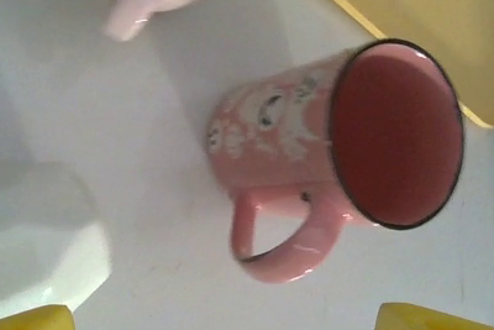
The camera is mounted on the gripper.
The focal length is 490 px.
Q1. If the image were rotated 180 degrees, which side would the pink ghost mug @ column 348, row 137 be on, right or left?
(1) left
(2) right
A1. (1) left

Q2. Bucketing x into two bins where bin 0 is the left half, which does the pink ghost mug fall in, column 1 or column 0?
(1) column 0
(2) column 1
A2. (2) column 1

